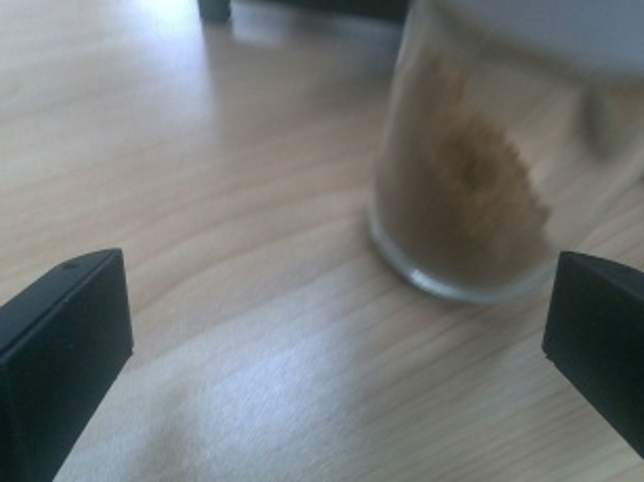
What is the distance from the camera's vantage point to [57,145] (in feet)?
0.618

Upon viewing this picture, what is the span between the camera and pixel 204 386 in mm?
131

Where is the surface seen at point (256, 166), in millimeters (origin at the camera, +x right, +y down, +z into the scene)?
(-27, -30, 186)

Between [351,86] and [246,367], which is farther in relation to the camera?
[351,86]

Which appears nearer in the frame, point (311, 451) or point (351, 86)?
point (311, 451)

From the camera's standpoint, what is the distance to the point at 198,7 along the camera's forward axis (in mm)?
259

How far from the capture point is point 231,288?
0.151 meters

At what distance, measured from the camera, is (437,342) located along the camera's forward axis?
14.4 centimetres

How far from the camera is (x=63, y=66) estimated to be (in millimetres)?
223

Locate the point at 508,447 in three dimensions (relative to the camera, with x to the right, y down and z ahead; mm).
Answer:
(51, 57, 127)

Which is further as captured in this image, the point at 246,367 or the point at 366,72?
the point at 366,72

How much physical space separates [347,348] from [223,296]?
0.143 feet

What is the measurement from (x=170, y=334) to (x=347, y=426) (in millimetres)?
60

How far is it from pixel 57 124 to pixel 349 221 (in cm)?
13.8

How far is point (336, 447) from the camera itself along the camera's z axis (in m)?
0.124

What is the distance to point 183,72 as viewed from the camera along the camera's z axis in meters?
0.223

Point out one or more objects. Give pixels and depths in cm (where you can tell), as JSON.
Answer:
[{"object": "bench", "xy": [63, 145], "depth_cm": 18.9}, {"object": "white-lidded spice jar", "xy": [470, 198]}]

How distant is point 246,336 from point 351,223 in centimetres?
5.8
